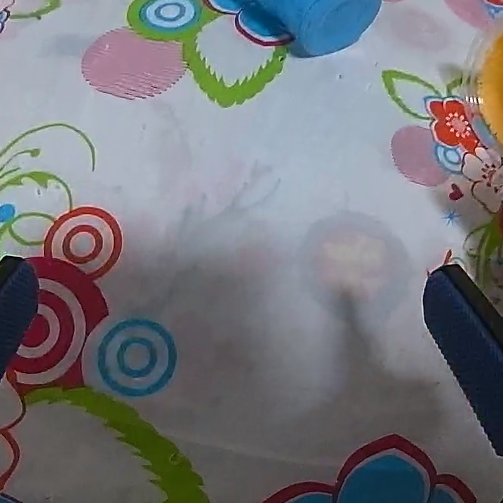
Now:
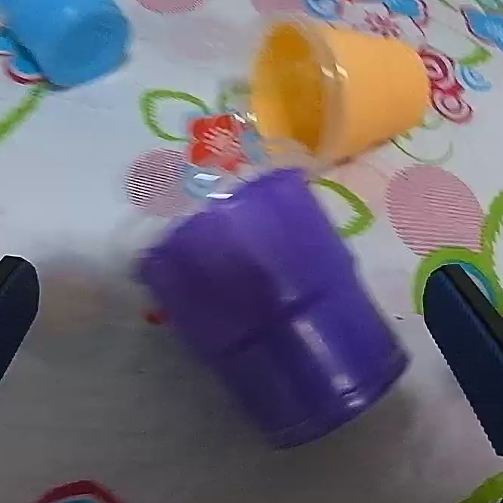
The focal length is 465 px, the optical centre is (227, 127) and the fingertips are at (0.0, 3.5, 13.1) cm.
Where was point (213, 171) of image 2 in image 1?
[458, 150]
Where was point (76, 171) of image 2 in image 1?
[341, 136]
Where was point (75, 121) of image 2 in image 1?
[326, 88]
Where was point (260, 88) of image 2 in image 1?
[486, 81]
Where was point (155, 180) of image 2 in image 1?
[412, 152]
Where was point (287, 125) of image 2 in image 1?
out of view
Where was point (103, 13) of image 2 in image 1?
out of view
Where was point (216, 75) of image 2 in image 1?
[436, 63]
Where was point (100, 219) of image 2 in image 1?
[373, 184]
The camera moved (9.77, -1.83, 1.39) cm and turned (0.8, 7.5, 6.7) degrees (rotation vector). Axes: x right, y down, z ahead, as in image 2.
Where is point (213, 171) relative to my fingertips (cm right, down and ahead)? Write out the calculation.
In image 1: (458, 150)
Lens distortion: too large to triangulate
Depth by eye ≈ 22.1 cm
Right of the camera = (x - centre x) * depth / focal length = (213 - 227) * 22.1 / 465 = -0.7 cm
Down from the camera = (y - centre y) * depth / focal length = (171 - 127) * 22.1 / 465 = 2.1 cm
Offset = (right, down, depth) - fingertips = (-0.7, 2.1, 22.1) - (0.0, 3.5, 13.1) = (-0.7, -1.4, 9.0) cm
If I closed now, would that point be between the fingertips? no
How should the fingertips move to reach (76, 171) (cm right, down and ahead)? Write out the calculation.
In image 1: (341, 136)
Lens distortion: small
With the camera's turn undone = (341, 136) rotated by (-0.8, -7.5, -6.7) degrees = (279, 133)
Shift in x = 279 - 76 = 203 px
Pixels from centre = 279 - 227 = 52 px
Depth = (focal length * move right - pixels from centre * move ahead) / shift = (465 * 9.77 - 52 * 1.39) / 203 = (4543.05 - 72.28) / 203 = 4470.77 / 203 = 22.0 cm
Right of the camera ≈ -7.4 cm
Down from the camera ≈ 2.2 cm
Offset = (right, down, depth) - fingertips = (-7.4, 2.2, 22.0) - (0.0, 3.5, 13.1) = (-7.4, -1.3, 8.9) cm
If I closed now, would that point be between the fingertips? no
